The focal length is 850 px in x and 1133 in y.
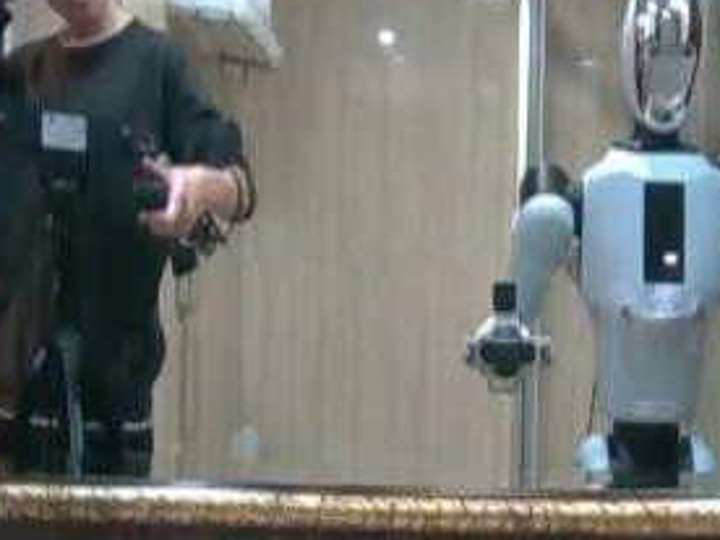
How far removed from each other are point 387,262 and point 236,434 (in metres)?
0.646

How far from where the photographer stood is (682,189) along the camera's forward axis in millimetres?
1460

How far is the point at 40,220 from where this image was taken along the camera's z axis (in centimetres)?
155.2

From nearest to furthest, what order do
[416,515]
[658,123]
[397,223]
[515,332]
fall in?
[416,515] → [515,332] → [658,123] → [397,223]

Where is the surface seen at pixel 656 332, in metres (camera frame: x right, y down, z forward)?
(0.542, 0.084, 1.476)

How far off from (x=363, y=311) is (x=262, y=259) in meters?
0.355

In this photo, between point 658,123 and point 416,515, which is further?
point 658,123

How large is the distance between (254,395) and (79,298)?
131.2 centimetres

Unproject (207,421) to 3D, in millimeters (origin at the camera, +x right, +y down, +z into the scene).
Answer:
(-429, 338, 2590)

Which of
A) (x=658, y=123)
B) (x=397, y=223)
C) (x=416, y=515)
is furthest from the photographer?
(x=397, y=223)

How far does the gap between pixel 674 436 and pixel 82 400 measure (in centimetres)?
106.2

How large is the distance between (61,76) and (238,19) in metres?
0.979

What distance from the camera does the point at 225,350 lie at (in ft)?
9.068

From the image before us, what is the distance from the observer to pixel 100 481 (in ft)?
2.476

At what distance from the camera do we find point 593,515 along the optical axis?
27.50 inches

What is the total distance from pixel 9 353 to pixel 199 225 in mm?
349

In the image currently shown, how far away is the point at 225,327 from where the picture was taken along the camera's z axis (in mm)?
2776

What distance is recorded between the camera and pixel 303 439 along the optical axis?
9.289 ft

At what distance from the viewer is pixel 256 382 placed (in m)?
2.860

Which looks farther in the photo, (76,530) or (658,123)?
(658,123)

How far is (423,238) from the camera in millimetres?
2805

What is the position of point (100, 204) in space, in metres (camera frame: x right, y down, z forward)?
(-0.439, -0.081, 1.597)
